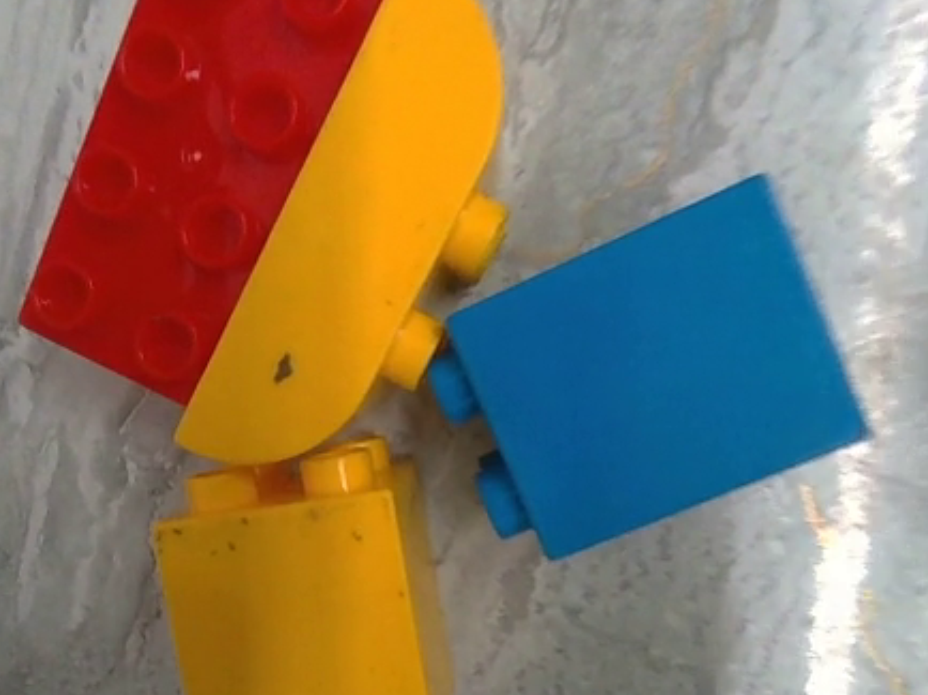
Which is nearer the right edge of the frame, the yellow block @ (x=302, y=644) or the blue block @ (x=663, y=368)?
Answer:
The blue block.
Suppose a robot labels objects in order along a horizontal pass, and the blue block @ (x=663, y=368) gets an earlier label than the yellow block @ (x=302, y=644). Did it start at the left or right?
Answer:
Right.
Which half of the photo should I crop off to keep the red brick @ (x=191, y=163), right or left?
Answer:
Right.
